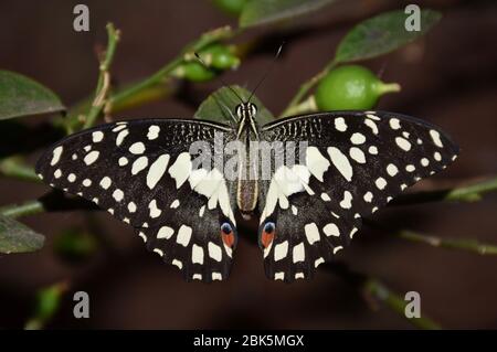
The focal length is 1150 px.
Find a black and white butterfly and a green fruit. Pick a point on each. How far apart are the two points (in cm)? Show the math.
Black and white butterfly: pixel (212, 199), depth ≈ 24.2 cm
Green fruit: pixel (351, 89), depth ≈ 23.2 cm
Offset in the image plane ≈ 3.6 cm
Depth offset = 24.2 − 23.2 = 1.0 cm
Total distance = √(offset in the image plane² + depth offset²) = √(3.6² + 1.0²) = 3.7 cm
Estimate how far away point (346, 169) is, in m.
0.235
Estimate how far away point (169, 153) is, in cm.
23.9
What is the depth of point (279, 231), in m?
0.241
